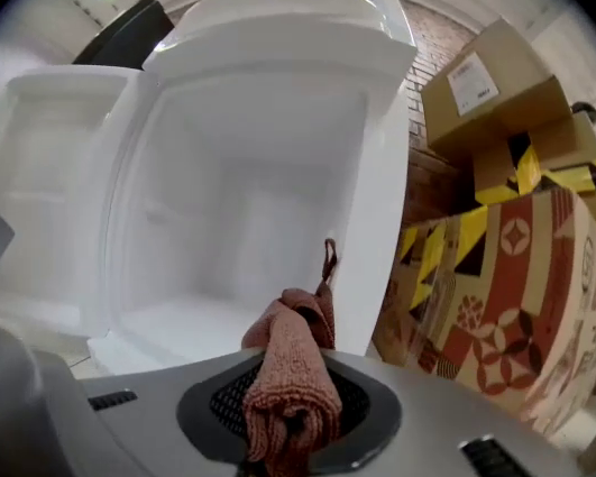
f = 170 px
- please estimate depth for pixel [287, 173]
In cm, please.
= 29.2
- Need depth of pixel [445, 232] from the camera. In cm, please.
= 22.0
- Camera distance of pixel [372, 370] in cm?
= 6.3
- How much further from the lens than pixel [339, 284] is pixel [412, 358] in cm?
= 8.9
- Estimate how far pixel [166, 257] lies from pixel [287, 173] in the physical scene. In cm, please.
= 23.7
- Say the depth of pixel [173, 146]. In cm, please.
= 18.2
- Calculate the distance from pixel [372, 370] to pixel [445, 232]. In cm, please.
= 26.1
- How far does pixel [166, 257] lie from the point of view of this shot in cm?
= 20.5
